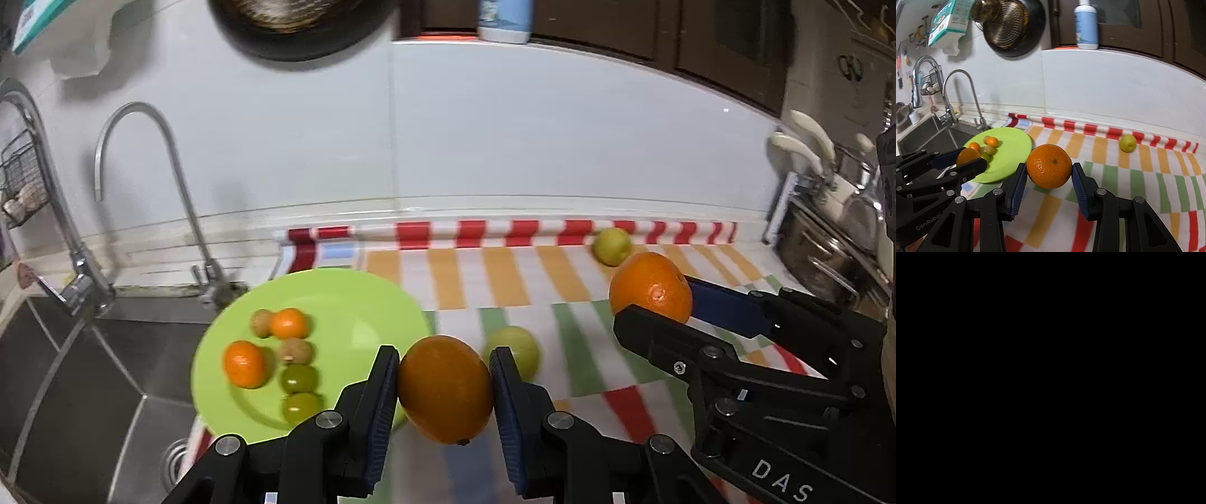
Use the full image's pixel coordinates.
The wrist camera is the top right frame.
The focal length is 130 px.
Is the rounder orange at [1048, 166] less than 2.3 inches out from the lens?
No

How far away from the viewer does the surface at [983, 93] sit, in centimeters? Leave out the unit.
51.4

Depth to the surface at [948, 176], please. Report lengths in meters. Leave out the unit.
0.090

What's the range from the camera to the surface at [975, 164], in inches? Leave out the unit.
5.0

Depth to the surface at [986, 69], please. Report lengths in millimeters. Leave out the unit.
442

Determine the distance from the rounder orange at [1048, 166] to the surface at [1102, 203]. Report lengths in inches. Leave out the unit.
2.1

